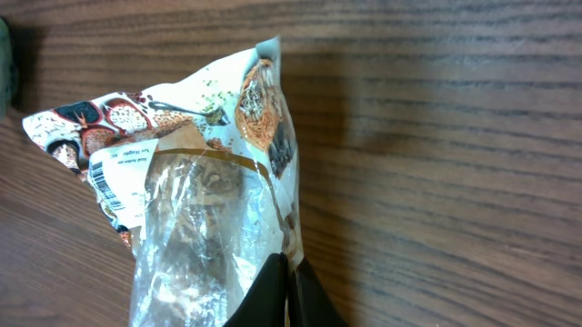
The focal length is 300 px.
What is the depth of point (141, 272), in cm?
13.6
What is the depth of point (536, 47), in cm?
10.2
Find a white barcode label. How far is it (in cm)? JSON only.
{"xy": [120, 163], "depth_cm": 12.4}
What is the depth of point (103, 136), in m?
0.128
